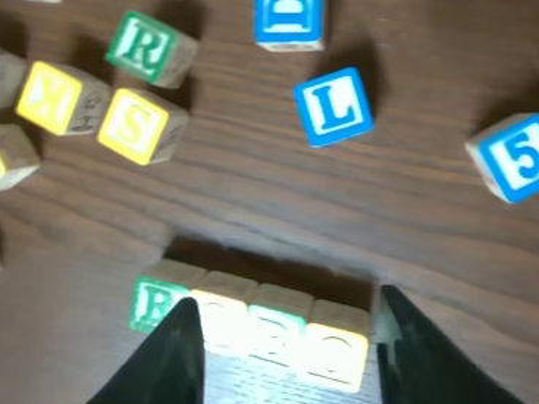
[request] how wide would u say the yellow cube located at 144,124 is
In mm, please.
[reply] 40
